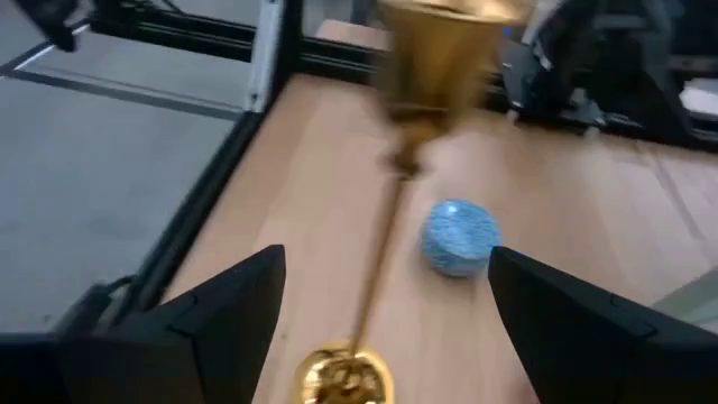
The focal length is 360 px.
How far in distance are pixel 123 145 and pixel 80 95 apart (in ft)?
1.516

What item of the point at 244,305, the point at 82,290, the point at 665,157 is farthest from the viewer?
the point at 82,290

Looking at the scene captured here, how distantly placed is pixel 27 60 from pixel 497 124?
7.953 ft

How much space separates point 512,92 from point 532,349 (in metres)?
0.465

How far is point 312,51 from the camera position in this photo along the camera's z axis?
0.510 meters

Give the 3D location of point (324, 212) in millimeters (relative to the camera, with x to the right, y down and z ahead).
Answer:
(-31, 10, 340)

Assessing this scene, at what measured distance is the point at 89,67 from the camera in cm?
188.8

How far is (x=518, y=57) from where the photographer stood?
54.9 cm

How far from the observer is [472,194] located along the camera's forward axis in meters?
0.380

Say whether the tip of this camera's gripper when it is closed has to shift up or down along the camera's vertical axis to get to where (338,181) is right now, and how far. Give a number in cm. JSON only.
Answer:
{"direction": "up", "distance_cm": 4.0}

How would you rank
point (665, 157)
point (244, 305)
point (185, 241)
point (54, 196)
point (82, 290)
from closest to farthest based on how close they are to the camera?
1. point (244, 305)
2. point (185, 241)
3. point (665, 157)
4. point (82, 290)
5. point (54, 196)

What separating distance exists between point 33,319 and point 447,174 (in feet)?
4.172

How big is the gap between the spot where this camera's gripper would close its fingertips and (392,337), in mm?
178

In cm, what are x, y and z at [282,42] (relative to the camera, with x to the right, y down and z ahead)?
(-9.5, -20.1, 45.7)

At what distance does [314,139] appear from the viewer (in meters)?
0.409

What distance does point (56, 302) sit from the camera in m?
1.080

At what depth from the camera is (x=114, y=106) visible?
1.708 metres

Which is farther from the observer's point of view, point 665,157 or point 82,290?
point 82,290

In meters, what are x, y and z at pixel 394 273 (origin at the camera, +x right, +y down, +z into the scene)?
(0.030, 0.059, 0.305)

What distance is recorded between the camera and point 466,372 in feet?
0.842

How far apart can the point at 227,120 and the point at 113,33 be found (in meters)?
1.272

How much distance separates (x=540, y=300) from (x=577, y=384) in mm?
18

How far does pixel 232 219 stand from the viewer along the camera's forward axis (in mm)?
322

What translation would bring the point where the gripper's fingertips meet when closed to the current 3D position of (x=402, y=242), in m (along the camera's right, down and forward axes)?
(0.029, 0.018, 0.217)

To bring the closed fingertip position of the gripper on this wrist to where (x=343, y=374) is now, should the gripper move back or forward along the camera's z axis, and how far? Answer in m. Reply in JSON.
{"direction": "forward", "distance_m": 0.130}

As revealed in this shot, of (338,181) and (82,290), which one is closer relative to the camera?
(338,181)

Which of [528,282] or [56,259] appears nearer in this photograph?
[528,282]
